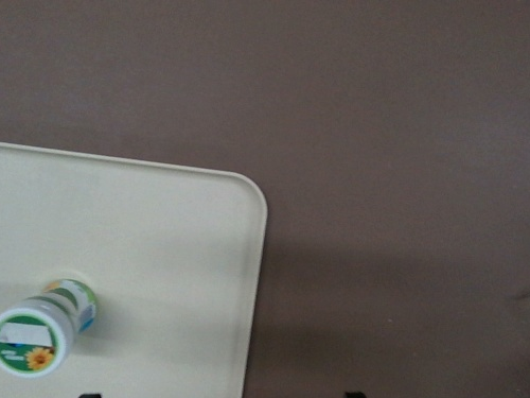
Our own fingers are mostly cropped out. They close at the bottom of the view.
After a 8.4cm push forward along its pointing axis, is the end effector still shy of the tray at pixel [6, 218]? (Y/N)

Y.

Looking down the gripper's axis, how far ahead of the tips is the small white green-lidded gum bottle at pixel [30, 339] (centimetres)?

About 12.8cm.

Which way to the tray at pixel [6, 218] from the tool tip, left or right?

Left.

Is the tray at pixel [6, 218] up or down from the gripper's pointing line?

Up.

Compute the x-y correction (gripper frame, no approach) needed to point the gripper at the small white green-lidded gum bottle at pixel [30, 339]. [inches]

Left: 5.8in, down: 0.9in.

